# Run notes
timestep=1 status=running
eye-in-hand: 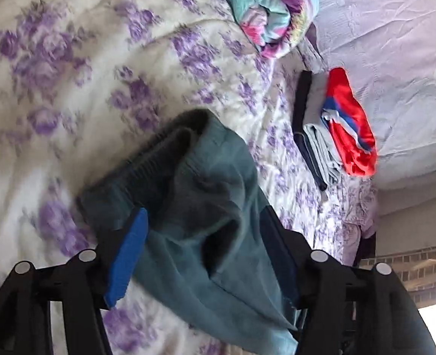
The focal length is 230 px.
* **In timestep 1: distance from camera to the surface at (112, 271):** 6.9 cm.
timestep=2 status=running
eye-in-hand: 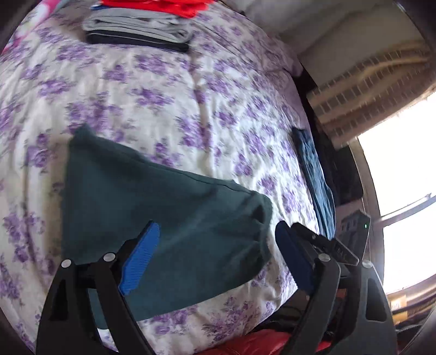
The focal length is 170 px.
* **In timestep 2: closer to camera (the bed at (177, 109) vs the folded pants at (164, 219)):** The folded pants.
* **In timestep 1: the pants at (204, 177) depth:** 16.5 cm.
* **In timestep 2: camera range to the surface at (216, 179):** 22.8 cm.
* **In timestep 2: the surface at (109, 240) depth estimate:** 13.1 cm.
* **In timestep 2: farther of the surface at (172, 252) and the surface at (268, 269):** The surface at (268, 269).
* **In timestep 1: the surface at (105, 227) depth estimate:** 12.5 cm.
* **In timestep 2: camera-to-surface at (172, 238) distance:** 17.4 cm.
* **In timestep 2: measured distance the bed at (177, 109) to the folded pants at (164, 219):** 16.9 cm.
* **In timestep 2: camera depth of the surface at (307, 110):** 66.1 cm.
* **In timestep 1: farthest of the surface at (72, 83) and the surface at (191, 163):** The surface at (191, 163).
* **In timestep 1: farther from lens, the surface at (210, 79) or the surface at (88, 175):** The surface at (210, 79).
